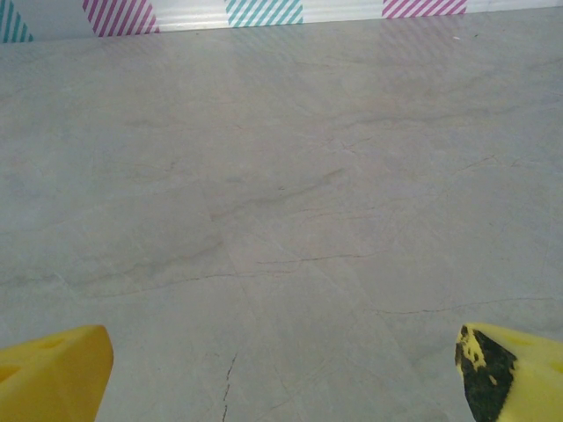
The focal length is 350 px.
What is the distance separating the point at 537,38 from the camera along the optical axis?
1.071 ft

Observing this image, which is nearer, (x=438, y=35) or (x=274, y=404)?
(x=274, y=404)

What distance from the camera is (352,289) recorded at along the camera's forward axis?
0.180 metres

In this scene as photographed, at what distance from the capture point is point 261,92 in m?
0.310

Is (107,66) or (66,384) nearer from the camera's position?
(66,384)

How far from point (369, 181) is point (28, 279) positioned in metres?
0.219

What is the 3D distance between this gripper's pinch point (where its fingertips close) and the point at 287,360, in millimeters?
75

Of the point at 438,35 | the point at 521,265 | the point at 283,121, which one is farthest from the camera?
the point at 438,35

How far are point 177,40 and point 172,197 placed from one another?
254 millimetres

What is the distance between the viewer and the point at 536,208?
202mm

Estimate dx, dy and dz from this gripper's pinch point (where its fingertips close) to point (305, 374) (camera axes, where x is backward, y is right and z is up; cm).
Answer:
(-6.3, 1.1, -3.8)

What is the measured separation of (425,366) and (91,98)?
1.163ft

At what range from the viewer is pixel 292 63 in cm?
33.8

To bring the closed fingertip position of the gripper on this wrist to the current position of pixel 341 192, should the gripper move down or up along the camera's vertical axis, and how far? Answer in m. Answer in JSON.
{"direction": "up", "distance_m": 0.048}

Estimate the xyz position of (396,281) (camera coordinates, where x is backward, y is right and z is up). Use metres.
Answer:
(-0.181, 0.062, -0.036)

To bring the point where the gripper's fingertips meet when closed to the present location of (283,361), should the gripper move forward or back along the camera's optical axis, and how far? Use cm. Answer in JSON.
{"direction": "forward", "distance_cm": 6.7}

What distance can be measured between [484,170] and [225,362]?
0.649 ft

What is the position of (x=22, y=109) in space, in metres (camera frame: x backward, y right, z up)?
(-0.333, -0.248, 0.100)

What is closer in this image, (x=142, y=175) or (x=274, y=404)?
(x=274, y=404)

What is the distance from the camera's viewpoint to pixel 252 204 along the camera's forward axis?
0.225 m

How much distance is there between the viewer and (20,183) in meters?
0.262

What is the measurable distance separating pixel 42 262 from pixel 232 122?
16.8 centimetres

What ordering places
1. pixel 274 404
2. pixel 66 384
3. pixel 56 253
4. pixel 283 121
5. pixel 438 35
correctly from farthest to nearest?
pixel 438 35
pixel 283 121
pixel 56 253
pixel 274 404
pixel 66 384

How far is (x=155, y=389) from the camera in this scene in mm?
158

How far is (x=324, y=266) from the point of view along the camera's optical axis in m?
0.190

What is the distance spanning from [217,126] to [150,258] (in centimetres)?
12.8

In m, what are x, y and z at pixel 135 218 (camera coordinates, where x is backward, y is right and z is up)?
(-0.227, -0.094, -0.004)
